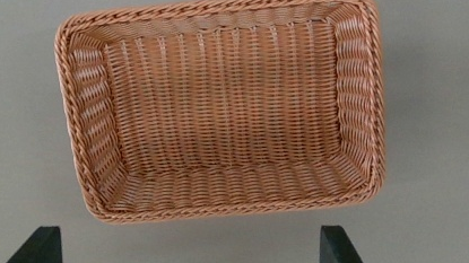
Q: does the gripper's pointing line pass within 2 inches of the brown basket at x=236, y=105
Reply YES or NO.
A: YES
Q: if the hand moves 20 inches straight ahead, does it still fall short of the brown basket at x=236, y=105
Reply YES or NO.
A: NO
